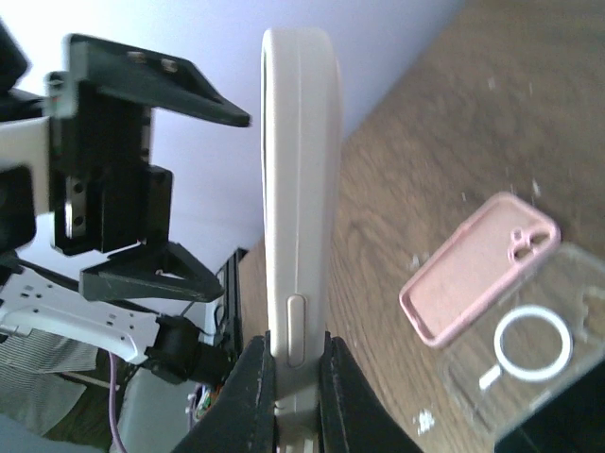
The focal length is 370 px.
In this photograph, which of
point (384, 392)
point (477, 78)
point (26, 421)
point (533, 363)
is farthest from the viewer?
point (26, 421)

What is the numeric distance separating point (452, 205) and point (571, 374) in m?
0.20

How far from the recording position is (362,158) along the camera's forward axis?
0.62m

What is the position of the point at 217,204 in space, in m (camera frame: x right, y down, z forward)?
(-0.179, -0.048, 0.800)

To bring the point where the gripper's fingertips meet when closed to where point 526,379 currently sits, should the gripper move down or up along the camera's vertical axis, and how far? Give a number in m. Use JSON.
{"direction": "down", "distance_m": 0.080}

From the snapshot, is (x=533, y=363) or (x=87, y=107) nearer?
(x=87, y=107)

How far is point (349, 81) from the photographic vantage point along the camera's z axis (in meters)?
0.70

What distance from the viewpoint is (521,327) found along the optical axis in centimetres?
29.3

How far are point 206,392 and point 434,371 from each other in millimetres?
426

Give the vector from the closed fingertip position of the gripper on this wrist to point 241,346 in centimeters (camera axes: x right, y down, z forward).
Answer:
(-10.3, 17.2, 53.6)

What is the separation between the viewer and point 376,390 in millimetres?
373

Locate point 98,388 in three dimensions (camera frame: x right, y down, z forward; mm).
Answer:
(-654, 526, 1182)

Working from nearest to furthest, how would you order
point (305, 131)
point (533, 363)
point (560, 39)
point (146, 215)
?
point (305, 131) < point (146, 215) < point (533, 363) < point (560, 39)

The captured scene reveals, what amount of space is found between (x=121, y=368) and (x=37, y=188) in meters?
1.16

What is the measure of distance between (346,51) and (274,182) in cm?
69.2

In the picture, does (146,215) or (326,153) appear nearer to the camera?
(326,153)

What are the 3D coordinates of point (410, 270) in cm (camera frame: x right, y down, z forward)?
(12.4, 5.0, 41.5)

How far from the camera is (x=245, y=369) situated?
7.5cm

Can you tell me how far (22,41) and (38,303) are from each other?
16.77 inches

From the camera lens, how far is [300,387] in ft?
0.25

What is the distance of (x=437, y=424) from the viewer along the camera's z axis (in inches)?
12.16

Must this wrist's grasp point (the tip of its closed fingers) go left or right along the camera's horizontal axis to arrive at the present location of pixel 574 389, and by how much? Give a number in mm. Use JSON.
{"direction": "right", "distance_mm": 181}

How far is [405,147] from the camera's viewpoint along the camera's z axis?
0.53 metres

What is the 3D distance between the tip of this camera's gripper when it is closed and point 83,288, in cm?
16.1

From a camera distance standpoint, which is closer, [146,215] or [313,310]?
[313,310]

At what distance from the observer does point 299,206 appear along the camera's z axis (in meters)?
0.07

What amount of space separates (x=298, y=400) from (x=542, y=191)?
0.35m
